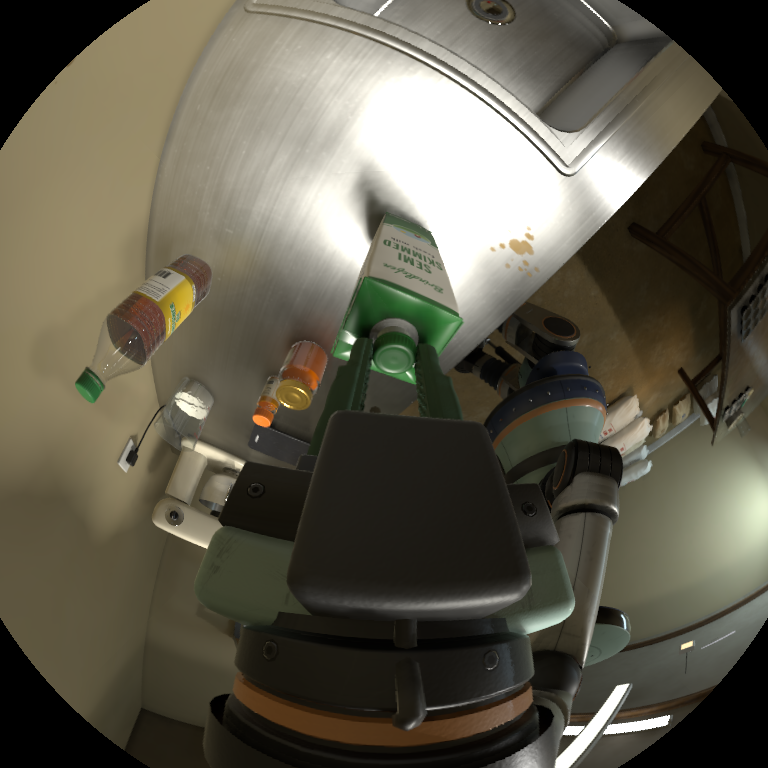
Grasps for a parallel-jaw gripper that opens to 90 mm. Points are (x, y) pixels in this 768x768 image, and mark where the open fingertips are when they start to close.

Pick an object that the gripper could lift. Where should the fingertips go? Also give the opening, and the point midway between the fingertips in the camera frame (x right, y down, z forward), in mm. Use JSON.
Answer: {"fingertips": [[275, 381], [324, 385]], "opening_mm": 88, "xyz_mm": [-139, -1, 429]}

